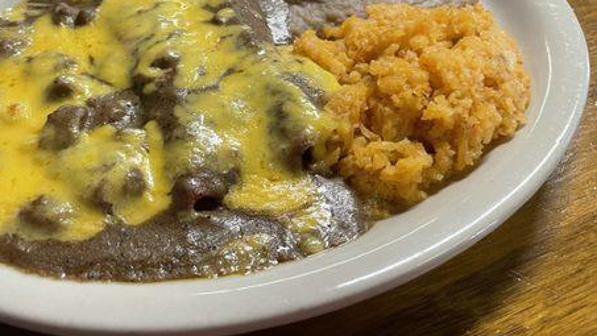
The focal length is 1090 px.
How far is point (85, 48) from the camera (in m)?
0.582
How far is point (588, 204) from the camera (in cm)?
54.1
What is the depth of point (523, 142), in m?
0.522
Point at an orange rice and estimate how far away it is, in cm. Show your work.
Location: (418, 94)
Edge pixels: (339, 131), (518, 52)
Size in pixels = √((518 - 339)² + (131 - 52)²) = 196 px
Physical size ≈ 9.6 cm
Distance = focal length · physical size / size in pixels = 1090 · 9.6 / 196 = 53.4 cm
